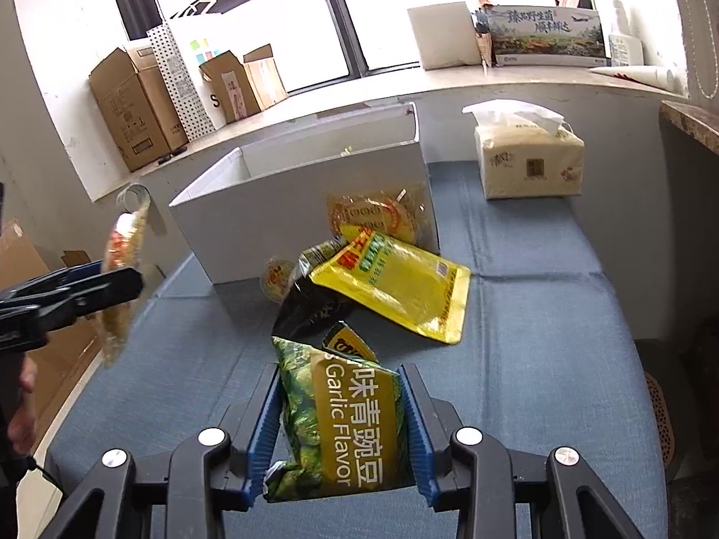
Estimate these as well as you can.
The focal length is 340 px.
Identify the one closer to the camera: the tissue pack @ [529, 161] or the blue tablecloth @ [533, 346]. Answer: the blue tablecloth
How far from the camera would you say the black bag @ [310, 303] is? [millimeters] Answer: about 265 mm
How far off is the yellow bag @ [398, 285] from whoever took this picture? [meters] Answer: about 0.266 m
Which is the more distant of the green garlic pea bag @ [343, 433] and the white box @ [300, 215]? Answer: the white box
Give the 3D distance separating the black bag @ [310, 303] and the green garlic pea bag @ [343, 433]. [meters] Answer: about 0.177 m
